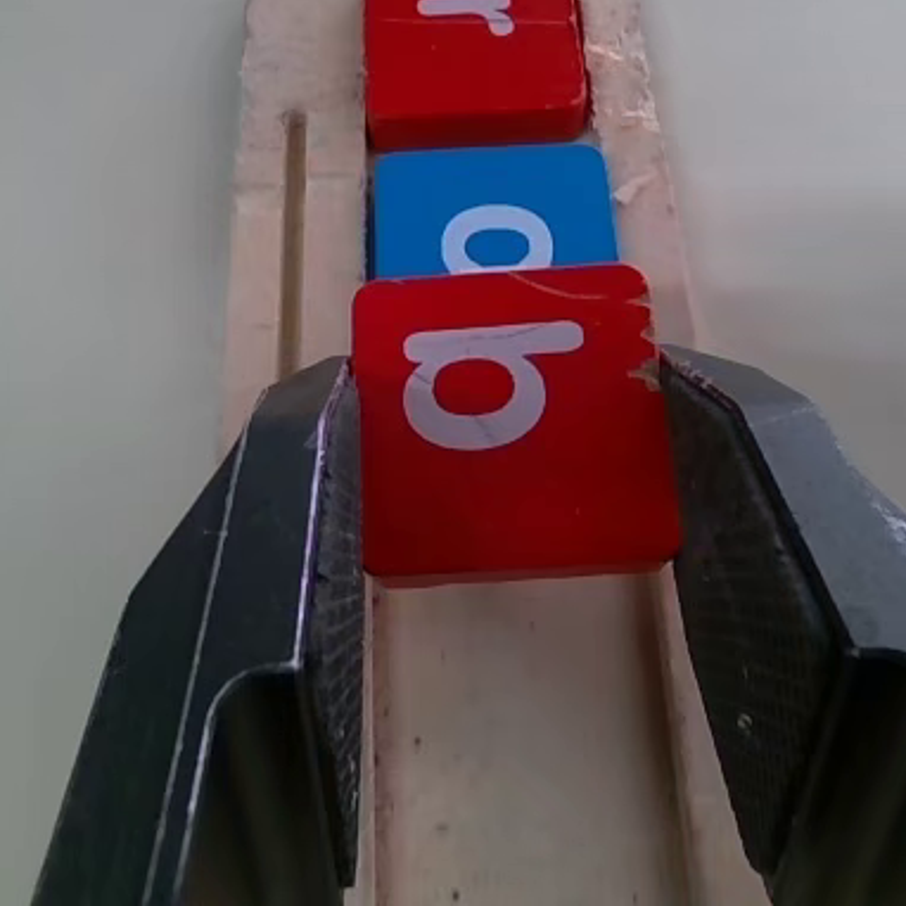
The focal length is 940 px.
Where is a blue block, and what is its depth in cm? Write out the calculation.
Position in the image: (475, 207)
Edges: (374, 216), (611, 201)
Apparent span = √((611 - 374)² + (216 - 201)²) = 237 px
True span ≈ 3.0 cm
Depth = focal length × true span / apparent span = 940 × 3.0 / 237 = 11.9 cm
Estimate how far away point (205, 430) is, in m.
0.12
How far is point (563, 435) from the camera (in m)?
0.09
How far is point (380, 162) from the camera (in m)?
0.12
